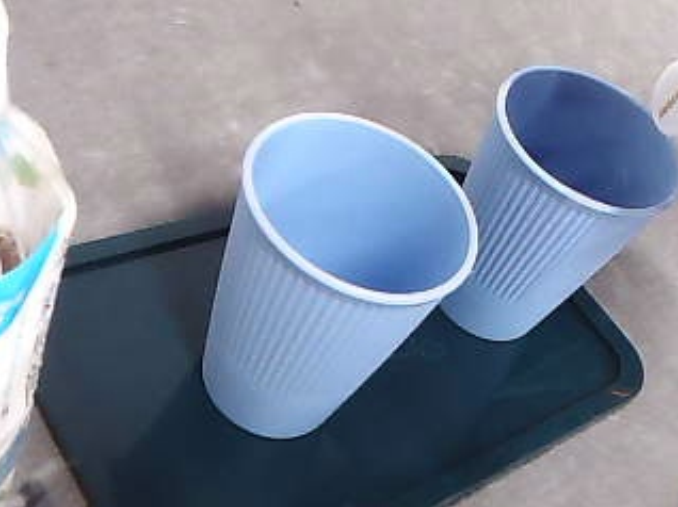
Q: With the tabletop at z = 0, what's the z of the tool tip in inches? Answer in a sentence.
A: The fingertips are 8.7 inches off the tabletop.
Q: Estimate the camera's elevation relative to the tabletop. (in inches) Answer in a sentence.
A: The lens's height over the tabletop is 12.8 inches.
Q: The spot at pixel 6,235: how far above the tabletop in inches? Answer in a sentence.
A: Measured up from the tabletop, the spot at pixel 6,235 is at 6.8 inches.
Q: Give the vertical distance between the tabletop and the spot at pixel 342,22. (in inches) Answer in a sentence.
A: The spot at pixel 342,22 is 0.0 inches above the tabletop.
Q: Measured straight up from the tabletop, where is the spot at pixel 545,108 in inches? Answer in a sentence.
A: The spot at pixel 545,108 is 3.7 inches above the tabletop.
